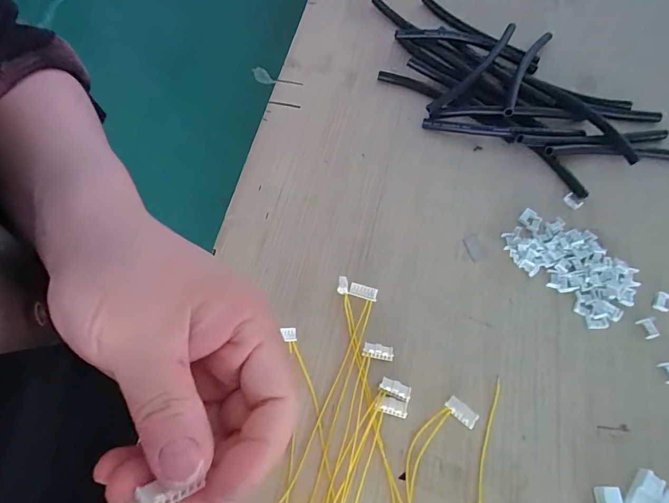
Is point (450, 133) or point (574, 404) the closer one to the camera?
point (574, 404)

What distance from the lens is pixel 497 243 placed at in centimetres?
30.4

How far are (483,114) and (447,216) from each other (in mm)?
107

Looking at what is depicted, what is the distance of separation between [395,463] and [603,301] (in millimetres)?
182

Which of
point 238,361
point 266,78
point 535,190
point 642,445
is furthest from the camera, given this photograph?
point 266,78

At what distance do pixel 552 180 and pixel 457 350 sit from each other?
0.166 m

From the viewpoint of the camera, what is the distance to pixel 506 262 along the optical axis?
0.300 meters

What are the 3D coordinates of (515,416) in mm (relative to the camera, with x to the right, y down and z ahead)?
(114, 104, 253)

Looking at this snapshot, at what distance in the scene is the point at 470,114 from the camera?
1.152 feet

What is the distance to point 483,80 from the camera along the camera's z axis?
0.362 meters

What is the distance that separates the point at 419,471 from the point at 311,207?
203 millimetres

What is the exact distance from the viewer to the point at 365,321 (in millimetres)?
275

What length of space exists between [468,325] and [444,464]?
8.9 centimetres

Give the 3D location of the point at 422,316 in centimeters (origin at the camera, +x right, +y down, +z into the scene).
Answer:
(6.1, 4.5, 28.0)

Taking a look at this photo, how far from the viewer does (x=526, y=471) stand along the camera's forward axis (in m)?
0.241

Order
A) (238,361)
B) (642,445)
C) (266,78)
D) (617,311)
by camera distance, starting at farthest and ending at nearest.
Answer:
(266,78) → (617,311) → (642,445) → (238,361)

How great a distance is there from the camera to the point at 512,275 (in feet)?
0.968

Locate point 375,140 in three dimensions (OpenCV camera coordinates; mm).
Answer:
(37, -100, 363)

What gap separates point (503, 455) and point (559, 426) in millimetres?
42

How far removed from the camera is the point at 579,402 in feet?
0.846

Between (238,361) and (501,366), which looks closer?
(238,361)

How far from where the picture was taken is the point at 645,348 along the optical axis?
27.1 centimetres

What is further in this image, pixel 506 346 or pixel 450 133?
pixel 450 133
